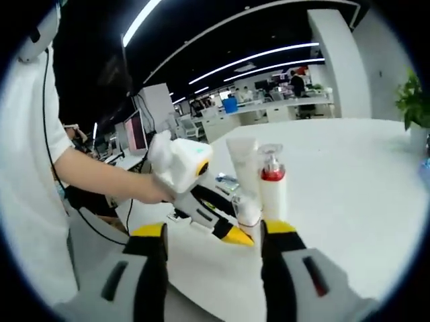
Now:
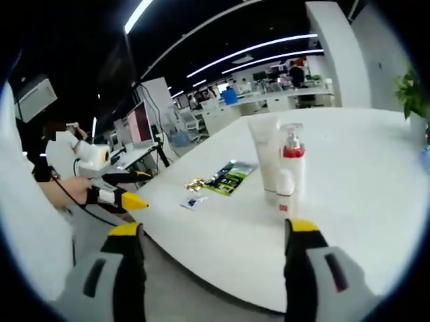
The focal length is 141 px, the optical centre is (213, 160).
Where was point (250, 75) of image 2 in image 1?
[252, 83]
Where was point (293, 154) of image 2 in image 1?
[272, 177]
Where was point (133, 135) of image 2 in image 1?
[130, 142]
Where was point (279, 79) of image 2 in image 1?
[279, 88]
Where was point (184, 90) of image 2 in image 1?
[186, 97]
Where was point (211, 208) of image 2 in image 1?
[194, 223]
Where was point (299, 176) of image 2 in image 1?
[277, 199]
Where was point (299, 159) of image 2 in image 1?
[277, 182]
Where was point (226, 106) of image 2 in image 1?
[226, 115]
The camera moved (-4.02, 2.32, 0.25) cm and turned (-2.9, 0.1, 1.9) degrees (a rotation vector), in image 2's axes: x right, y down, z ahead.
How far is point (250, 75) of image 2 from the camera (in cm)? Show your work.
Same point in image 1: (252, 83)
Lens distortion: too large to triangulate
Depth by eye ≈ 444.4 cm
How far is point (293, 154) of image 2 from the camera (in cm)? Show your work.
Same point in image 1: (272, 177)
Lens distortion: too large to triangulate
Depth by eye ≈ 20.2 cm
